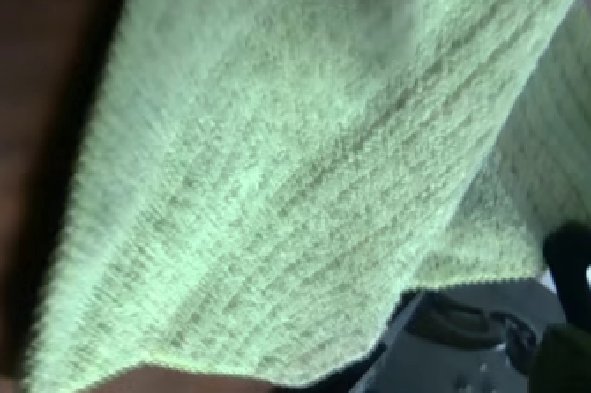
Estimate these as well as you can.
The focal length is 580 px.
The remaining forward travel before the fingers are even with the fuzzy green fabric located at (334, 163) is 4.6 cm.
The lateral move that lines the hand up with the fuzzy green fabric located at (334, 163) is 2.0 cm right.
